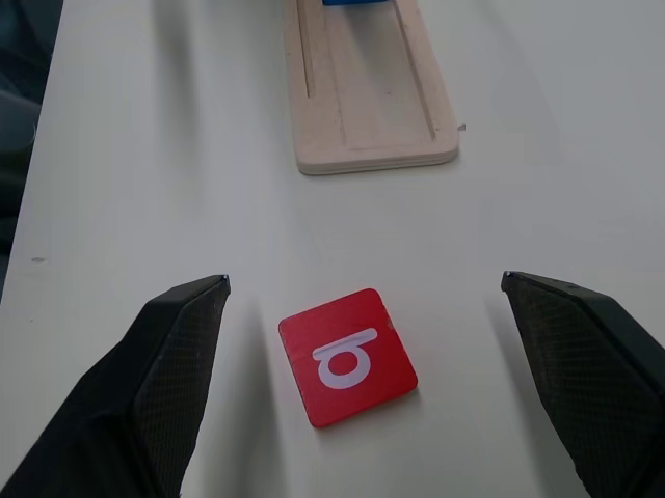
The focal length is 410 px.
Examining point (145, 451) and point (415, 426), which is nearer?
point (145, 451)

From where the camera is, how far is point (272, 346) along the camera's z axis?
12.1cm

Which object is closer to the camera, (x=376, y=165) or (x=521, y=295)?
(x=521, y=295)

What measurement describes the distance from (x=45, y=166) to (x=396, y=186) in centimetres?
13.3

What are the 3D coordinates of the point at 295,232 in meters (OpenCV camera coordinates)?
(-0.011, -0.005, 0.142)

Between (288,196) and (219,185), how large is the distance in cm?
2.6

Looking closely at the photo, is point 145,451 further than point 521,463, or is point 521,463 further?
point 521,463

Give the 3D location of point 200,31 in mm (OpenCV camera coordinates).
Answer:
(-59, -100, 188)

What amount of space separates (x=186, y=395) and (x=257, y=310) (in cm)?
5.4

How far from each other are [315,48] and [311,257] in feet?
0.32

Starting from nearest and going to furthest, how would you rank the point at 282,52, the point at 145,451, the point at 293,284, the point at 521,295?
1. the point at 145,451
2. the point at 521,295
3. the point at 293,284
4. the point at 282,52

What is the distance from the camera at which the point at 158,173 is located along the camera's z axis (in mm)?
154

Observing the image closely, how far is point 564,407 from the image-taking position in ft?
0.25

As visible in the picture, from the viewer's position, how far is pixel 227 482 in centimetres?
10.4

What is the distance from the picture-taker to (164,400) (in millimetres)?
64

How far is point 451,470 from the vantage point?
10.5 cm

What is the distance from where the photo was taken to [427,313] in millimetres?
125

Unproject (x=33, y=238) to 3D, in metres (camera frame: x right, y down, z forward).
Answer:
(-0.102, -0.004, 0.140)

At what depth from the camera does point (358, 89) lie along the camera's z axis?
167mm

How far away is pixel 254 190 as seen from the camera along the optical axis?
15.1 centimetres

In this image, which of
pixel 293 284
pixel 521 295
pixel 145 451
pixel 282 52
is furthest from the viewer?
pixel 282 52
